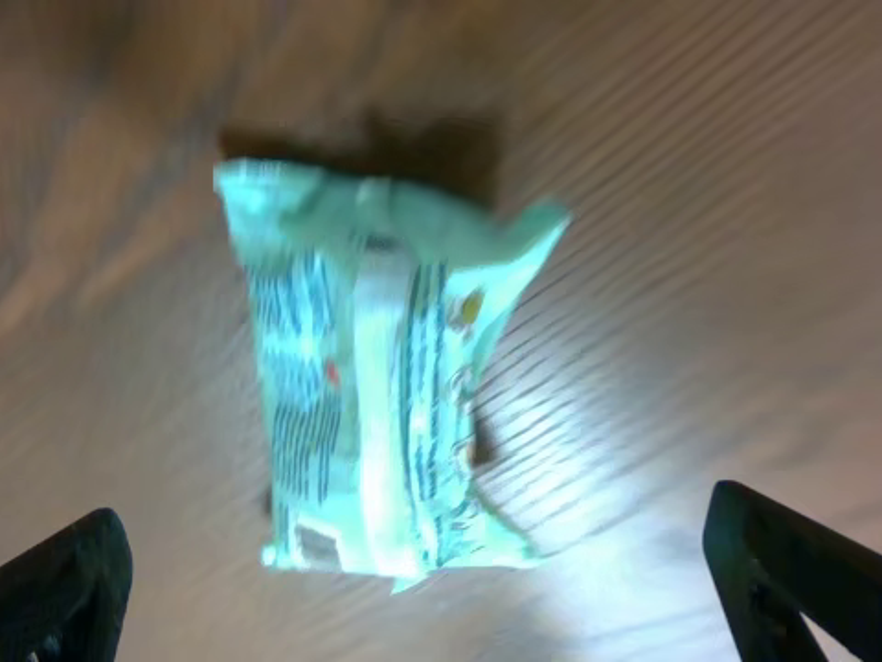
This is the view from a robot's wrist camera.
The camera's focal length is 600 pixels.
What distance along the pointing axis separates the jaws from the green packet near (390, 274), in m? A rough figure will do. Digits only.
0.05

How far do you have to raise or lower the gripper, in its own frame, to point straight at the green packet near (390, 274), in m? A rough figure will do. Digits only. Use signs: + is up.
0.03

